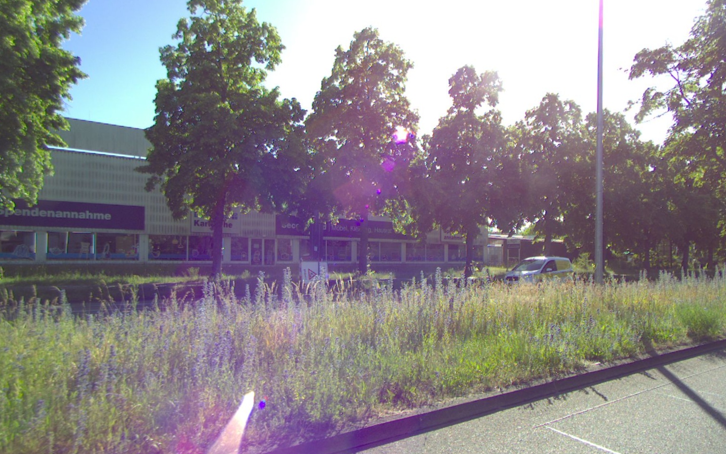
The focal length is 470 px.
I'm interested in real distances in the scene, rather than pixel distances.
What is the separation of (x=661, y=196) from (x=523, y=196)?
28.4 m

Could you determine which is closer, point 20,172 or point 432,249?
point 20,172

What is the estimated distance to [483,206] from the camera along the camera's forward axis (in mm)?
35081

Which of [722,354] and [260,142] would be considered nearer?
[722,354]

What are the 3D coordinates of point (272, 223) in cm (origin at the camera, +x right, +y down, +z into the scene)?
(-698, -27, 3598)

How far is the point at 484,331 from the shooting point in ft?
22.3

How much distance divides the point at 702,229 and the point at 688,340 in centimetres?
6397

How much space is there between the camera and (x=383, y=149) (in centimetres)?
3181

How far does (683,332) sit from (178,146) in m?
22.6

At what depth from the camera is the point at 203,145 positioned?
21726 mm

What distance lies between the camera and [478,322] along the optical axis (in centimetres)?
697

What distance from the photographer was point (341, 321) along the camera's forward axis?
6.62m

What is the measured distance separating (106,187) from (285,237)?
1478 cm

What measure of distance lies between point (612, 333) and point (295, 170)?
19.0 metres

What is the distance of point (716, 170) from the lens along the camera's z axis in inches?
667

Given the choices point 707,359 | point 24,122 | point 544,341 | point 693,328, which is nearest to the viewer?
point 544,341

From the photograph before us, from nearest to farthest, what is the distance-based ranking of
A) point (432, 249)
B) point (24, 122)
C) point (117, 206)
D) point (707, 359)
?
point (707, 359) → point (24, 122) → point (117, 206) → point (432, 249)

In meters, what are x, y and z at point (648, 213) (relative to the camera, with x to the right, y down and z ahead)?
(30.59, -1.39, 51.99)

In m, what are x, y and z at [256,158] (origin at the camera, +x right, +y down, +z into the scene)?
(-5.35, -3.27, 23.43)

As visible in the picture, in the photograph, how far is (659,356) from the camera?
664cm

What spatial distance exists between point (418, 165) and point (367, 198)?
4991 mm

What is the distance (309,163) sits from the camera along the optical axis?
30.1 metres

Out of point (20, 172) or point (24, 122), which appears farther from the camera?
point (20, 172)
